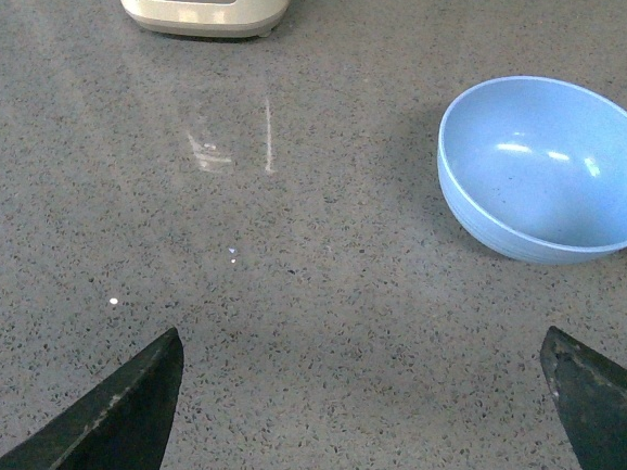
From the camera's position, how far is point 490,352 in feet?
0.81

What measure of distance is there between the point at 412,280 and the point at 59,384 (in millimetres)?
213

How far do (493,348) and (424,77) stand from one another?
0.24 m

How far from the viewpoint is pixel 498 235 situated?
235 millimetres

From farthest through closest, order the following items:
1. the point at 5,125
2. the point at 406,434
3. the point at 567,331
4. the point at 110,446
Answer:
the point at 5,125 → the point at 567,331 → the point at 406,434 → the point at 110,446

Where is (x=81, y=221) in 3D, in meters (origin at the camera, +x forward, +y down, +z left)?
(0.294, -0.009, 0.157)

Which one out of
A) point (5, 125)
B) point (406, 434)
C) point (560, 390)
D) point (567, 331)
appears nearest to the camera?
point (560, 390)

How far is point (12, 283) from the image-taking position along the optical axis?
10.58 inches

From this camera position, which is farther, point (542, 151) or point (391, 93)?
point (391, 93)

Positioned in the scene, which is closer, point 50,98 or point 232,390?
point 232,390

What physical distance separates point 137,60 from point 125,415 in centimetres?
38.8

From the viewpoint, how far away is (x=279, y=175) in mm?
318

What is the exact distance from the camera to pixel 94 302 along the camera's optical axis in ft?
0.86

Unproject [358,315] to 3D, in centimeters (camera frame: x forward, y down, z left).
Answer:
(25.8, 4.8, -2.7)

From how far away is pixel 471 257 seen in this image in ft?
0.92

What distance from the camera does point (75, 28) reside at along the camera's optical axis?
16.32 inches

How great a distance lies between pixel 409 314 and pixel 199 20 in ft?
0.97

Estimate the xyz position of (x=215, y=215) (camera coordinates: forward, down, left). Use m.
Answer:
(0.298, -0.013, 0.067)

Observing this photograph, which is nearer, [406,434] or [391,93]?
[406,434]

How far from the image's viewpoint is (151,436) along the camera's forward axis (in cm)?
8.4

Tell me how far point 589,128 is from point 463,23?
19.7cm

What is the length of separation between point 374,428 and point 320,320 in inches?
2.62

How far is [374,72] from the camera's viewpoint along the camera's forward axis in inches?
15.09
